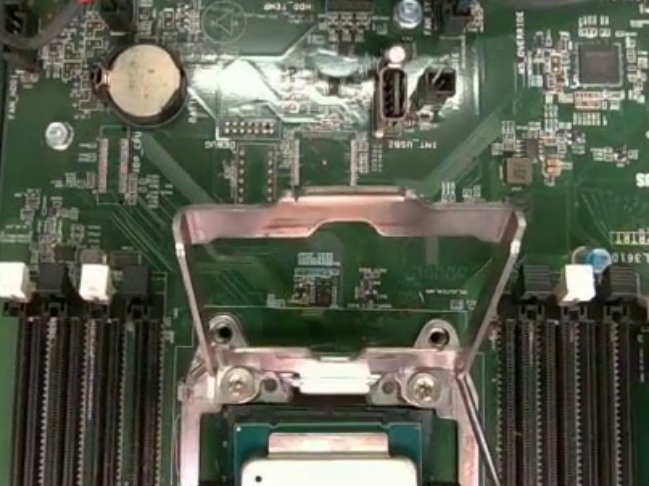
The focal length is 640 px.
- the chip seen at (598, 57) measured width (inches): 0.4
